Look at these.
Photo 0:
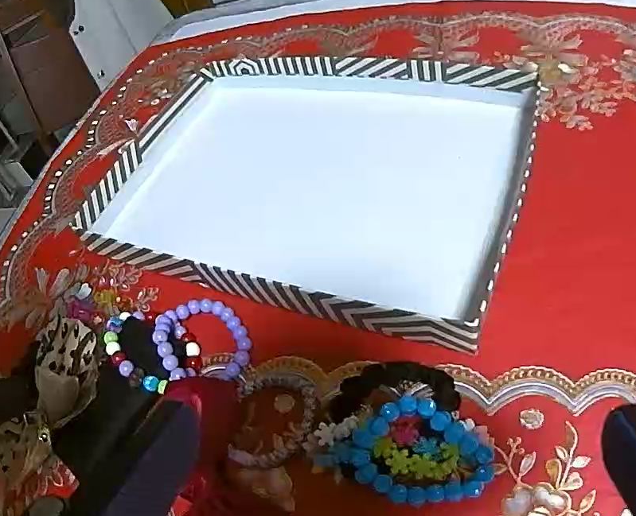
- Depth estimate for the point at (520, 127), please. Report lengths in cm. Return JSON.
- {"result_cm": 34.3}
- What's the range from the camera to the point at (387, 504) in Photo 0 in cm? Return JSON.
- {"result_cm": 21.8}
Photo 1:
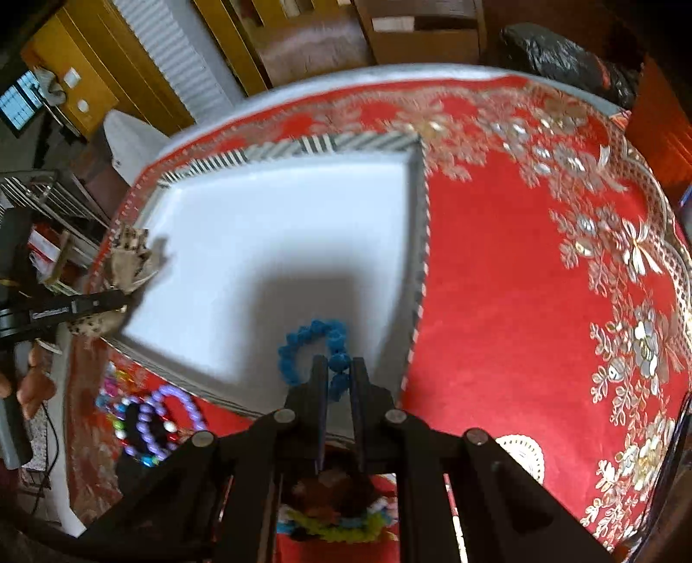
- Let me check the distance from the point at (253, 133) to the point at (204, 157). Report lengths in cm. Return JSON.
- {"result_cm": 9.0}
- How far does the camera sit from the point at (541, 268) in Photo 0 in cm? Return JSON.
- {"result_cm": 27.2}
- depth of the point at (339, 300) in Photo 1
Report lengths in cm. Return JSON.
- {"result_cm": 18.0}
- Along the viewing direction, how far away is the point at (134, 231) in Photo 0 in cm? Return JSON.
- {"result_cm": 39.4}
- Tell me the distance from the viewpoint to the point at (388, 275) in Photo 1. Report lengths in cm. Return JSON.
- {"result_cm": 17.8}
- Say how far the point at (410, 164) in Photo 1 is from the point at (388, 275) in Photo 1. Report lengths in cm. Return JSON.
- {"result_cm": 11.3}
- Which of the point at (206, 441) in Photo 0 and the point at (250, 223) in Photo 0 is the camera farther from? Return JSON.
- {"result": "point at (250, 223) in Photo 0"}
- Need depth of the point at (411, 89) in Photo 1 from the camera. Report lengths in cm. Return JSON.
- {"result_cm": 28.3}
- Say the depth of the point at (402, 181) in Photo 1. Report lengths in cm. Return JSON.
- {"result_cm": 20.9}
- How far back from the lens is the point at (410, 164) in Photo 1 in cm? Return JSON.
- {"result_cm": 21.0}
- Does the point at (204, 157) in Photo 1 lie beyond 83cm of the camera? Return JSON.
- {"result": false}
